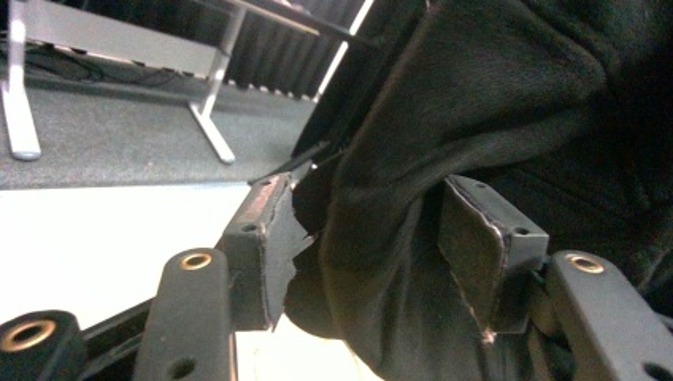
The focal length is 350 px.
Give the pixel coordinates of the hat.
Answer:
(397, 262)

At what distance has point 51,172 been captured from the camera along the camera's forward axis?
1.17m

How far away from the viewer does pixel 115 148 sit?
140.5 cm

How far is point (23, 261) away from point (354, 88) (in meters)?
1.38

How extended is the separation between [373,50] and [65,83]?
4.623 ft

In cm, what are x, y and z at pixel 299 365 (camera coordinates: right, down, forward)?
(-4.2, 19.8, 38.8)

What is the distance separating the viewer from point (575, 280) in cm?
6.2

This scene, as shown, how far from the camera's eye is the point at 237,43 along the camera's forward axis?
2.18m

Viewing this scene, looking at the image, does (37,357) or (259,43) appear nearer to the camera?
(37,357)

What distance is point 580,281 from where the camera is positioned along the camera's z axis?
6.2cm

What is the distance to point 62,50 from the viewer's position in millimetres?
1767

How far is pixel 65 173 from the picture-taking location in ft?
3.91

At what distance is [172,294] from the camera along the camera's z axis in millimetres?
61

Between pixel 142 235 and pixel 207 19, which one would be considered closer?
pixel 142 235

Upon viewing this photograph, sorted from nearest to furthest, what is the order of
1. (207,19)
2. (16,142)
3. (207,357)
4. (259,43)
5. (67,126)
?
1. (207,357)
2. (16,142)
3. (67,126)
4. (207,19)
5. (259,43)

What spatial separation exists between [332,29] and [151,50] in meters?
0.88

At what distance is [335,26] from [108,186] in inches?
39.97

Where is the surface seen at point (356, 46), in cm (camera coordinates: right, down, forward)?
(8.2, -60.3, 143.8)
